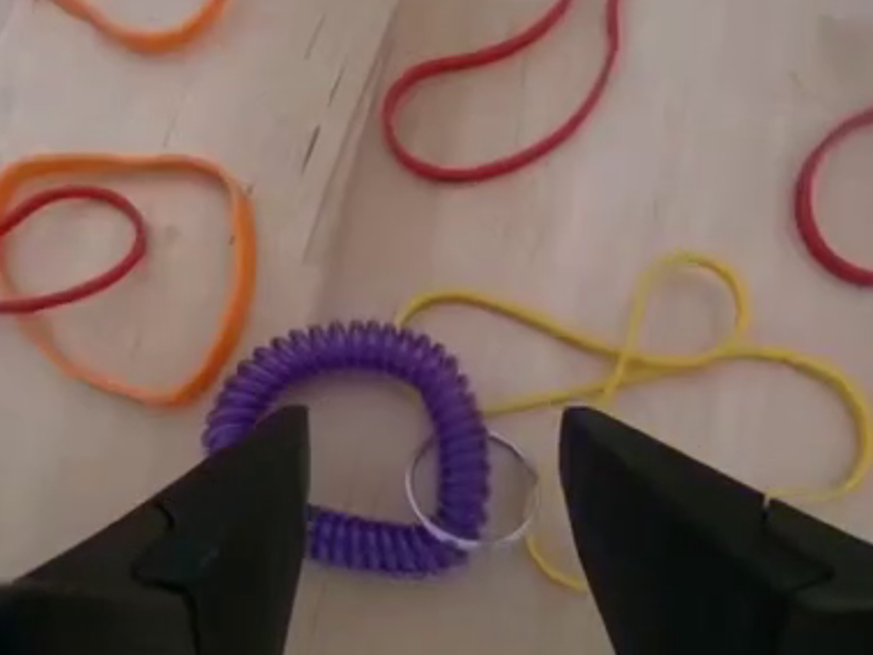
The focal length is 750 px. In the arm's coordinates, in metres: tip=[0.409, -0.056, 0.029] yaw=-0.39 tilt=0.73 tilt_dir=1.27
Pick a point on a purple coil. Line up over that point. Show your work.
Purple coil: at (362, 543)
Going straight down, the gripper lands at: (441, 478)
Error right in the image: about -0.015 m
Error up in the image: about -0.011 m
Image right, in the arm's axes = (cos(yaw), sin(yaw)) = (cos(-0.39), sin(-0.39)) = (0.925, -0.380)
Image up, in the arm's axes = (-sin(yaw), cos(yaw)) = (0.380, 0.925)
Move = error right * image right + error up * image up = -0.015 * (0.925, -0.380) + (-0.011) * (0.380, 0.925) = (-0.018, -0.004) m
Target = tip + move = (0.409, -0.056) + (-0.018, -0.004) = (0.391, -0.060) m
Length of the move = sqrt((-0.018)^2 + (-0.004)^2) = 0.018 m
Lined up before moving (within 0.02 m)? 0.018 < 0.02, so yes
